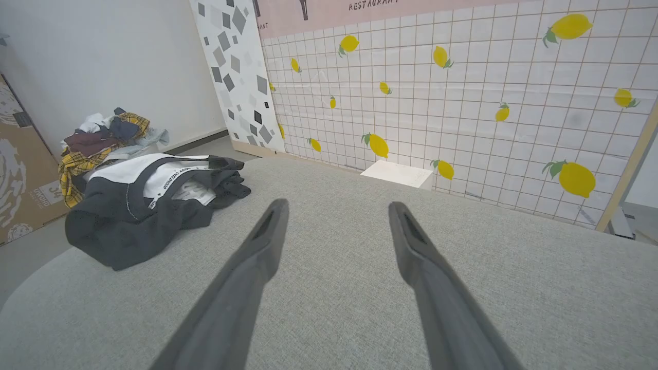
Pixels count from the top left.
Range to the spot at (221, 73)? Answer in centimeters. 141.2cm
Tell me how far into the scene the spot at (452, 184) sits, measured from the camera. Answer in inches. 33.8in
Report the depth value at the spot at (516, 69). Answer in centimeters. 61.6cm
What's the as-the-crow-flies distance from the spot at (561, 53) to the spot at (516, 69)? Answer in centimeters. 9.1cm
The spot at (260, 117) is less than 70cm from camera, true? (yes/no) no
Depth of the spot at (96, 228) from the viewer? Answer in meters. 0.318m
